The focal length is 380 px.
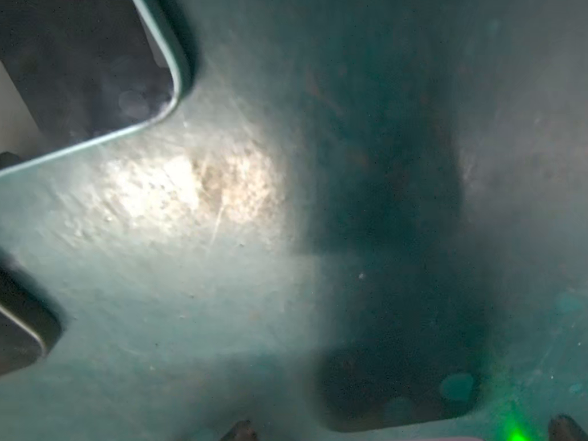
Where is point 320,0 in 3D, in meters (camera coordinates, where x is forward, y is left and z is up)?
(0.091, -0.007, 0.048)

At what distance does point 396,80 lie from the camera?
9.7 centimetres

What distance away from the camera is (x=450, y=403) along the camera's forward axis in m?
0.164

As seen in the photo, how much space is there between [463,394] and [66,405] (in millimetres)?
162

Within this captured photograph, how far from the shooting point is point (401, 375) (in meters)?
0.156

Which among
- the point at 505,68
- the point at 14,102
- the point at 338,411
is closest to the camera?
the point at 505,68

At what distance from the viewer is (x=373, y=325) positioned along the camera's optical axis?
0.142m

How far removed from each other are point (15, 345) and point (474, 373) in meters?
0.164

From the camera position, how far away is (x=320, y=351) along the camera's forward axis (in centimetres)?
15.2

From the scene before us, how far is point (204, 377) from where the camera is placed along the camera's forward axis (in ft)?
0.542

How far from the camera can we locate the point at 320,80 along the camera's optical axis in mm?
100

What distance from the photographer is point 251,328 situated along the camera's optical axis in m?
0.149

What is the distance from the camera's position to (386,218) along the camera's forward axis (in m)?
0.118

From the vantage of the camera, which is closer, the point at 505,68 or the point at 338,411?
the point at 505,68

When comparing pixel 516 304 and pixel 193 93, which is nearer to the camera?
pixel 193 93

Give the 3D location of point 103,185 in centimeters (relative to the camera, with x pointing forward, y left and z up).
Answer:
(12.4, 5.0, 0.9)

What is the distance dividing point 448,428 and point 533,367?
0.052 metres

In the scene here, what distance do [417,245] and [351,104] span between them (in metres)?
0.049

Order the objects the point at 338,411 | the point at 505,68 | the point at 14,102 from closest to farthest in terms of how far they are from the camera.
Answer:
the point at 505,68, the point at 14,102, the point at 338,411

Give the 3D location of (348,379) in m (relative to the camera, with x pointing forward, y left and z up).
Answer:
(0.160, -0.023, -0.062)

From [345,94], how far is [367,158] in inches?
0.70

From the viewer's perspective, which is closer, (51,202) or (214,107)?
(214,107)
